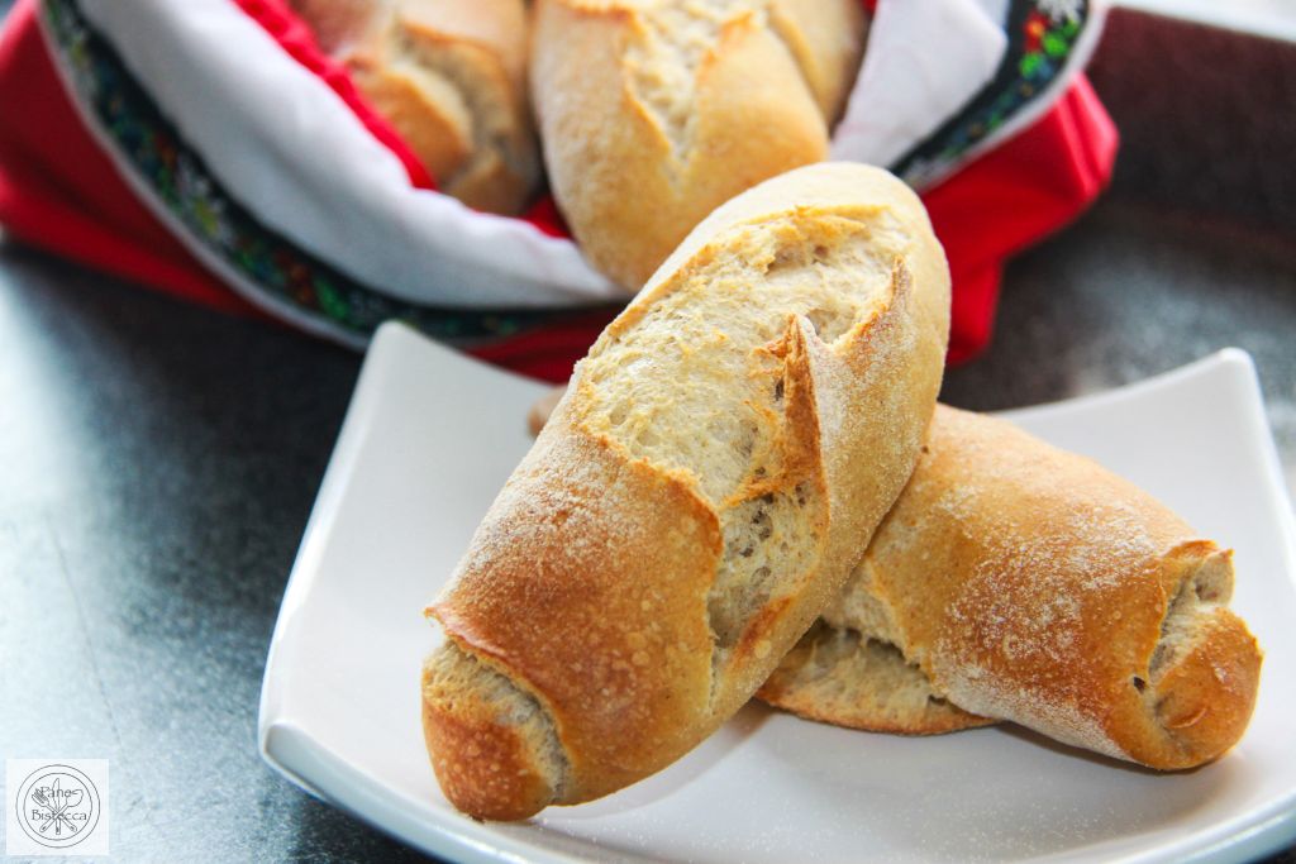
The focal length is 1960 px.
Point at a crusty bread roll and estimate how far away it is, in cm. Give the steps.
Location: (692, 496)
Edge pixels: (470, 812), (905, 191)
Size in pixels = √((905 - 470)² + (812 - 191)²) = 758 px
True size ≈ 14.0 cm
Distance = focal length × true size / size in pixels = 1960 × 14.0 / 758 = 36.2 cm
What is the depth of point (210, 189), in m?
0.501
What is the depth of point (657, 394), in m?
0.366
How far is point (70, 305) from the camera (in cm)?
53.0
